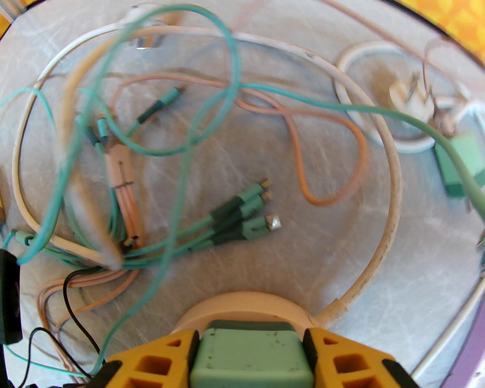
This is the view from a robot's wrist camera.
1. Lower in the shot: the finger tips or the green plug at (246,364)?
the green plug at (246,364)
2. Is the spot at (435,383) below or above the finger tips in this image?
below
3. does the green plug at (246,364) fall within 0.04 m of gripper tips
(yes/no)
yes
